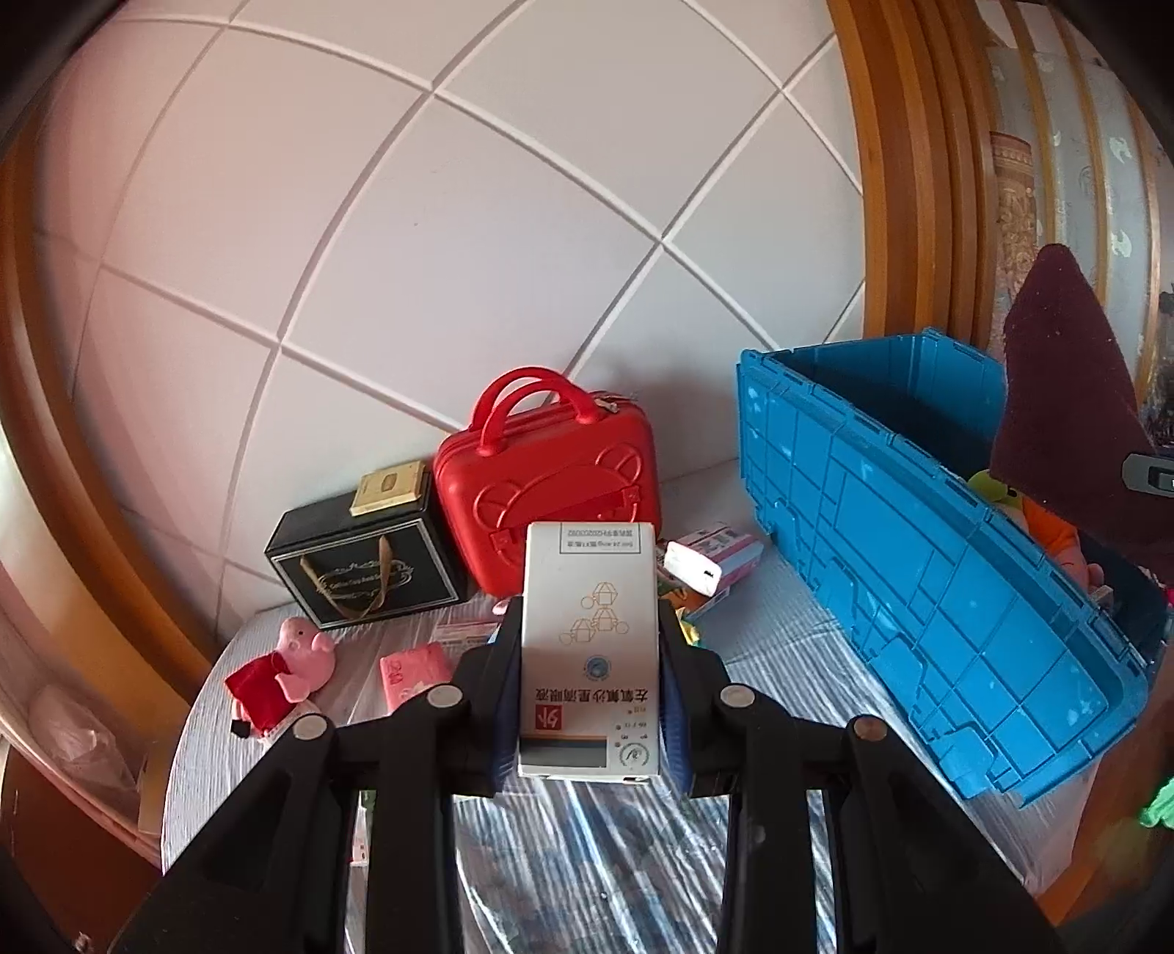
To tow the Peppa Pig doll closer to the centre of the photo, which side of it should the rope be tied to, right or left? -> right
Would the Peppa Pig doll be on the right or left hand side of a person looking over the camera's shoulder? -> left
If the blue plastic crate at x=918, y=558 were pushed sideways toward the image's nearest edge, would it go right or left? -> right
To drop the black gift bag at x=364, y=562 out of the shot soonest, which way should the camera pan, left or right? -> right
